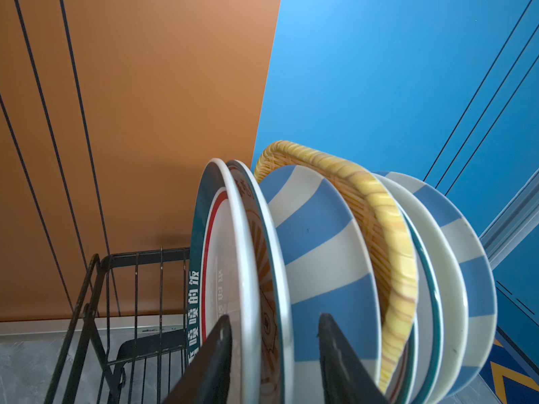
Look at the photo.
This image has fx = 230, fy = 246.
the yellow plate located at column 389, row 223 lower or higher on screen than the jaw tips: higher
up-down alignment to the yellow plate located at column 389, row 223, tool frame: up: 27 mm
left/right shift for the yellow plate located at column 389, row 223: right: 57 mm
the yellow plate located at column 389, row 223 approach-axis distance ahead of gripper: 31 mm
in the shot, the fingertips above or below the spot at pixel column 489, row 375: above
